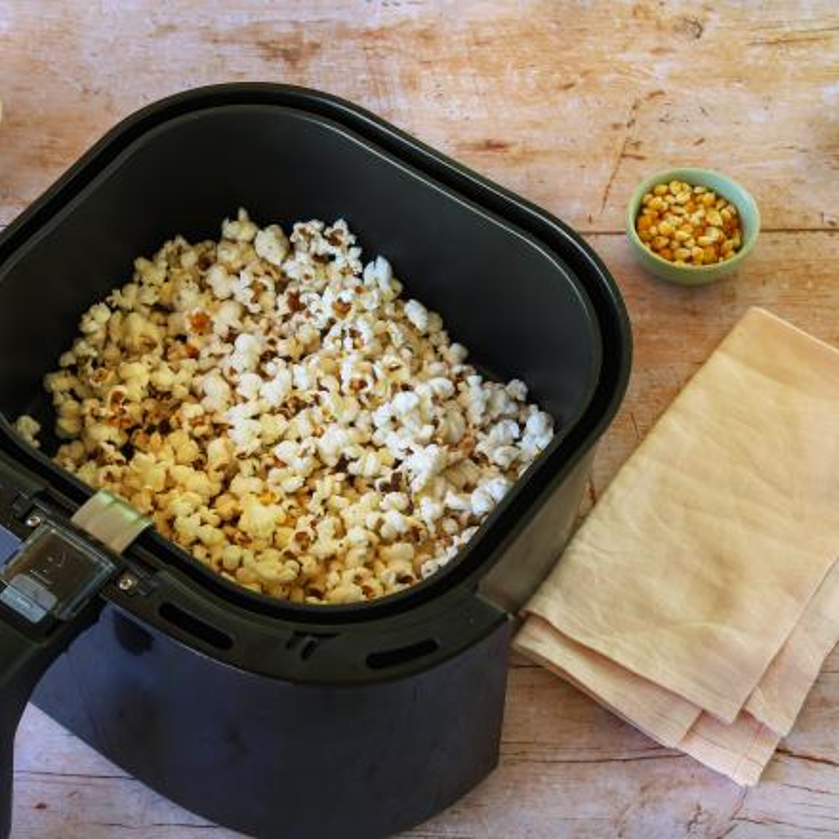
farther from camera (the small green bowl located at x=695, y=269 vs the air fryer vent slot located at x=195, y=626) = small green bowl
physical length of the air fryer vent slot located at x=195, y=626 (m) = 0.030
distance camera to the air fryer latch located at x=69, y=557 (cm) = 80.8
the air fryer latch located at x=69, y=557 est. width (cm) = 3.7
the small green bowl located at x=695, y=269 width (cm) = 5.9
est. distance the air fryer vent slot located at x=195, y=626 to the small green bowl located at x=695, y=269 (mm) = 321
